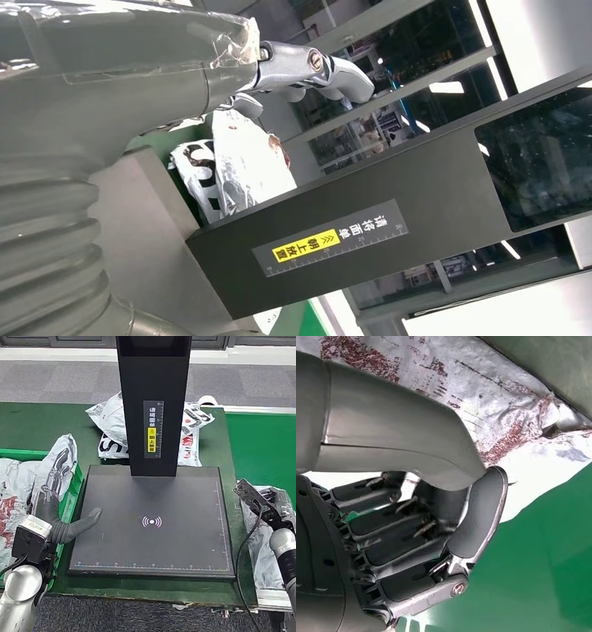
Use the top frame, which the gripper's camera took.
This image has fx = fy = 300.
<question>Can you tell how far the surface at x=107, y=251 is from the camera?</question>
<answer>Roughly 31.5 centimeters</answer>
